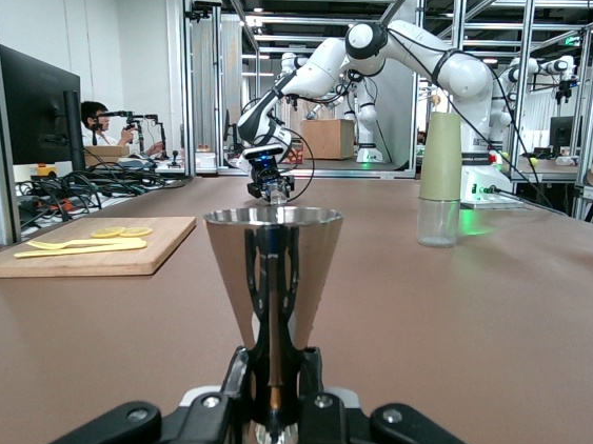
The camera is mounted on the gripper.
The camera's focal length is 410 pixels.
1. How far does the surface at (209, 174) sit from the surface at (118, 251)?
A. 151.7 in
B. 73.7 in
B. 73.7 in
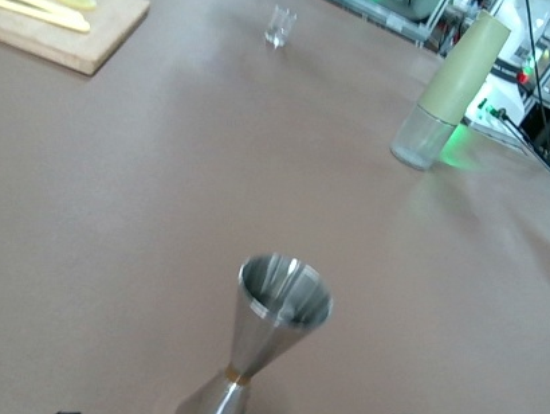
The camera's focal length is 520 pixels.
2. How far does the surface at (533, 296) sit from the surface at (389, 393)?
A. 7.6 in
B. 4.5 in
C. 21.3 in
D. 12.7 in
D. 12.7 in
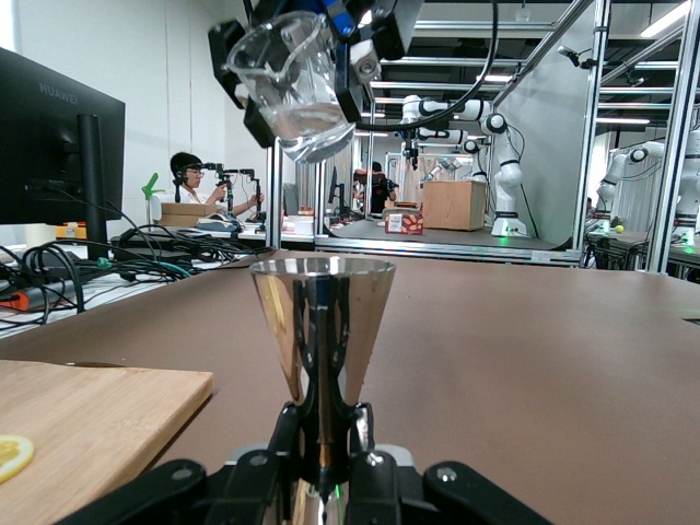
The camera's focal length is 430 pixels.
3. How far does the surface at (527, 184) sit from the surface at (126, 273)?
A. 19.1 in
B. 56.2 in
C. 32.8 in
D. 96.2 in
D. 96.2 in
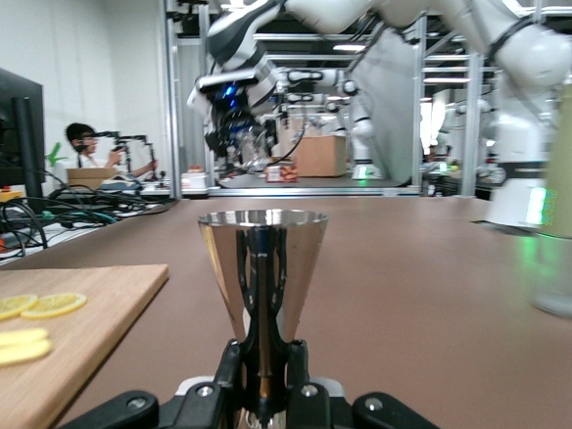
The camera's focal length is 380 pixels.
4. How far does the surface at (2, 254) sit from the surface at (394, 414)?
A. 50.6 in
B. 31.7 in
B. 31.7 in
